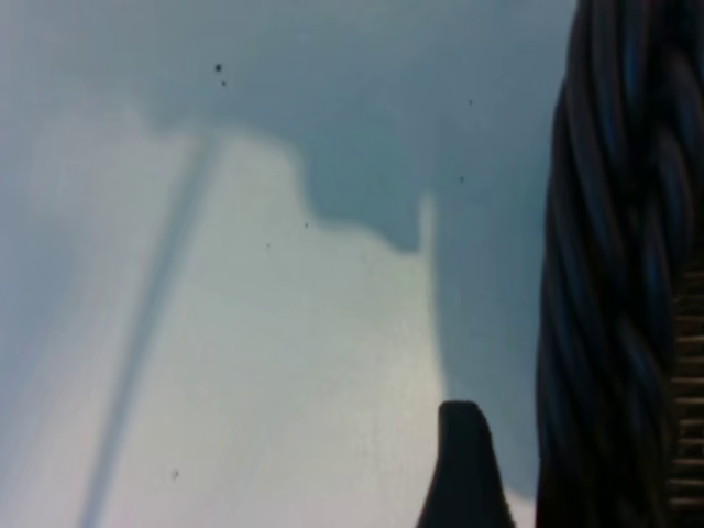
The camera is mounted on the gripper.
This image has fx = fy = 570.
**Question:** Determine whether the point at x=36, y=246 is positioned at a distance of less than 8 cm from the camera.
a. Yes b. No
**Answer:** b.

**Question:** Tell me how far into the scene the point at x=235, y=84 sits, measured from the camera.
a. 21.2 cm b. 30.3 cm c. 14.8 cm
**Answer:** c.

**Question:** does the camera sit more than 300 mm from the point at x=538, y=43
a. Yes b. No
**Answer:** b.

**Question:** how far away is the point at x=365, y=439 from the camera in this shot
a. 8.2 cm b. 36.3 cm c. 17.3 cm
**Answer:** c.

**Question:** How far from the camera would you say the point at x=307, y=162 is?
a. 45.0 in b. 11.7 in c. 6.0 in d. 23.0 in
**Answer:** c.

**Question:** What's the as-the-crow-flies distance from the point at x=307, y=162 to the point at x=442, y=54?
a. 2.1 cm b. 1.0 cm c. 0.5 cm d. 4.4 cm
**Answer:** d.

